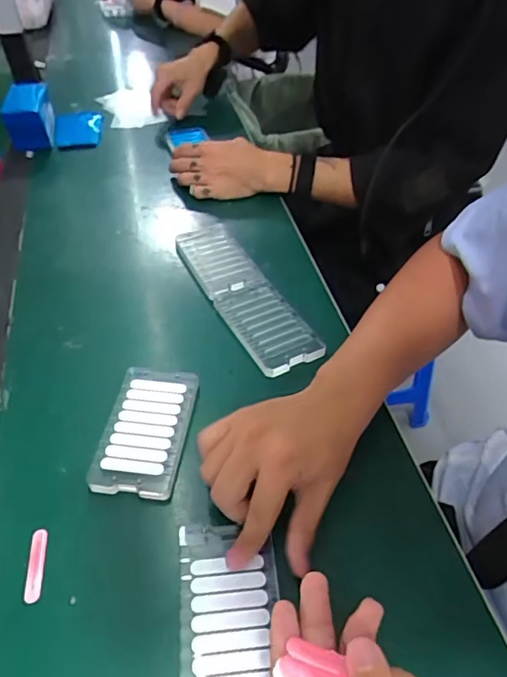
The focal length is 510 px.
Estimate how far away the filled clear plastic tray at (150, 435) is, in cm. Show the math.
Opposite edges: (146, 368), (113, 495)
Physical size ≈ 11.4 cm
Size in the image = √((146 − 113)² + (495 − 368)²) = 131 px
Distance = focal length × physical size / size in the image = 510 × 11.4 / 131 = 44.4 cm
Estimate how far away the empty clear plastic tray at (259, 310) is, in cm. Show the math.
Opposite edges: (190, 231), (297, 365)
Physical size ≈ 19.5 cm
Size in the image = √((297 − 190)² + (365 − 231)²) = 171 px
Distance = focal length × physical size / size in the image = 510 × 19.5 / 171 = 58.2 cm
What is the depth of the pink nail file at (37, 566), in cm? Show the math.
Opposite edges: (41, 529), (30, 604)
Physical size ≈ 5.5 cm
Size in the image = √((41 − 30)² + (604 − 529)²) = 76 px
Distance = focal length × physical size / size in the image = 510 × 5.5 / 76 = 36.9 cm
